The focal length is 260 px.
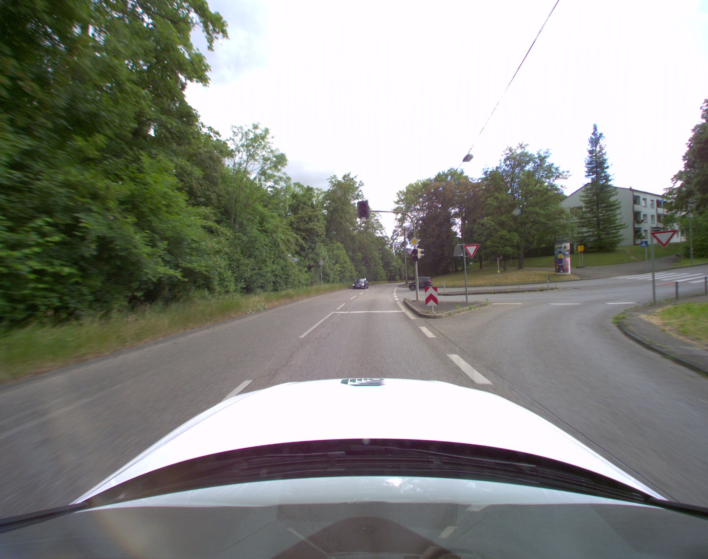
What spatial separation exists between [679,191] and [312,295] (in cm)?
5527

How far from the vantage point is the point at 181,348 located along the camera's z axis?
6034 millimetres

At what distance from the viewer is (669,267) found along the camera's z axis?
25854 mm

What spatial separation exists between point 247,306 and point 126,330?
561cm

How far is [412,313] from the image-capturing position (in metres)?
11.6

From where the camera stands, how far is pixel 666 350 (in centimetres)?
539

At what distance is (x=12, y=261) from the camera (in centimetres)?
473

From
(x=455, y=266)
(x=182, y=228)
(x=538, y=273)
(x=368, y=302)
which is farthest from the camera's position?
(x=455, y=266)

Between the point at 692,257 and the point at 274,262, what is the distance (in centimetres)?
3949

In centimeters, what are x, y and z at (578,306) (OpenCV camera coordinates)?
(1111, 141, 1337)

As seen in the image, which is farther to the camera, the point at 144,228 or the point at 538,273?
the point at 538,273

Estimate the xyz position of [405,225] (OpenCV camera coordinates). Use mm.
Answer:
(10050, -11117, 57104)

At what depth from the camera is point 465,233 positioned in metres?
49.7

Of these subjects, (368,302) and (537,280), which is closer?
(368,302)

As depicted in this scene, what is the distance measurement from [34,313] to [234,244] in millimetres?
9366

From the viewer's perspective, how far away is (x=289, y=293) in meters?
16.9

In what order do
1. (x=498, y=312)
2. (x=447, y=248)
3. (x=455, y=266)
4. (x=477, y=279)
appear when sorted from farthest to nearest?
(x=455, y=266)
(x=447, y=248)
(x=477, y=279)
(x=498, y=312)

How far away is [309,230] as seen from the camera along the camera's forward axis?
85.2 feet

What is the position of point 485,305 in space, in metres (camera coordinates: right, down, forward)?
(6.62, 1.40, 13.82)

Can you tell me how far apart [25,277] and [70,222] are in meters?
1.35

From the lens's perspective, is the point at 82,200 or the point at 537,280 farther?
the point at 537,280

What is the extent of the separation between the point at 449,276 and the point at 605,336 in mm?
38805

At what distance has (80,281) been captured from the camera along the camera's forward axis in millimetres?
6154
